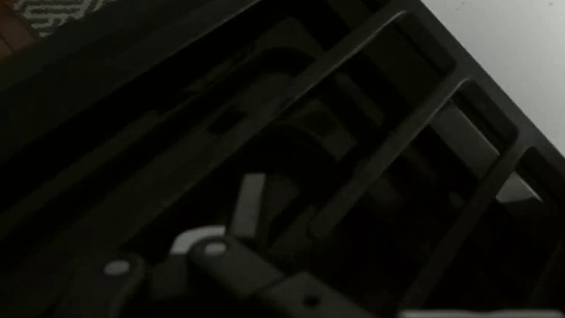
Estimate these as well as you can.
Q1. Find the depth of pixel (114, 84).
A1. 0.221 meters.

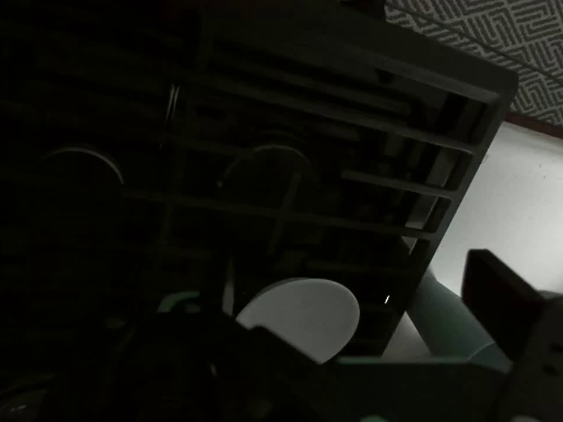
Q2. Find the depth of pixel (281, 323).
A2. 0.428 meters.

